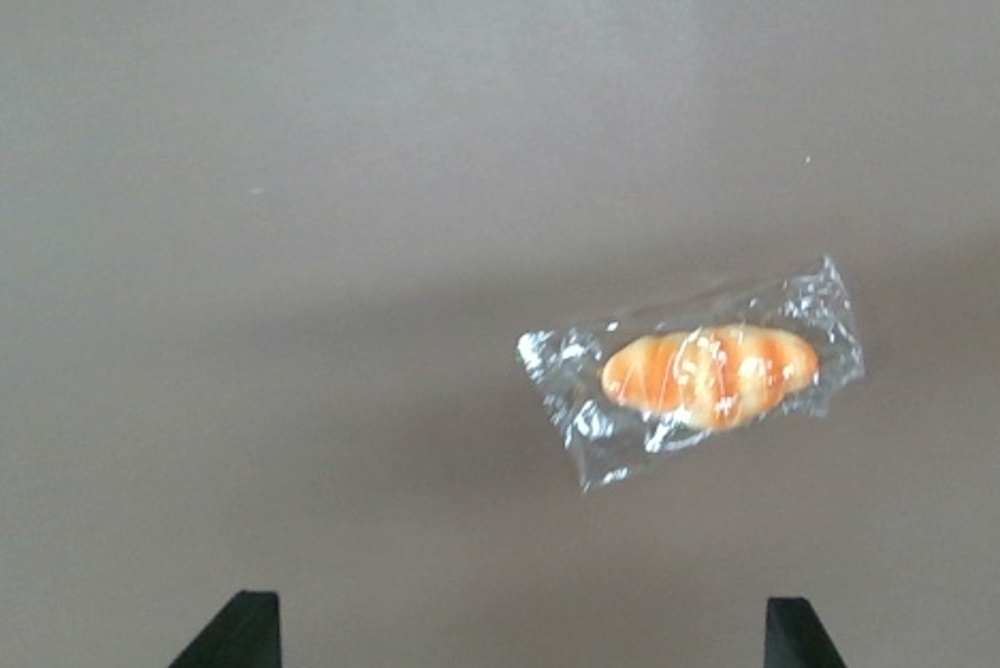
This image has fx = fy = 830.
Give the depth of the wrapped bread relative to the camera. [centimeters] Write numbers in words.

fifty-one centimetres

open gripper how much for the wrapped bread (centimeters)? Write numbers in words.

nine centimetres

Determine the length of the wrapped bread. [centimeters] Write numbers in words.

twenty-one centimetres

